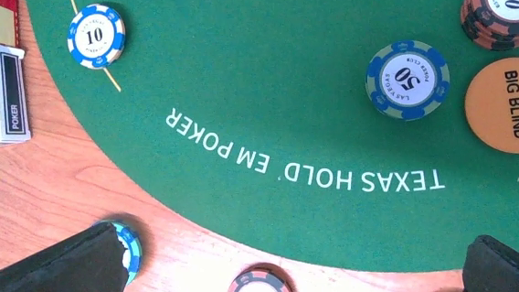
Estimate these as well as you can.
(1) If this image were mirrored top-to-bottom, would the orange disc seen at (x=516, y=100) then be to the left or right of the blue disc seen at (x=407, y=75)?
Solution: Right
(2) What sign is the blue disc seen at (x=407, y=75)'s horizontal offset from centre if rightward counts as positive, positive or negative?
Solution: Positive
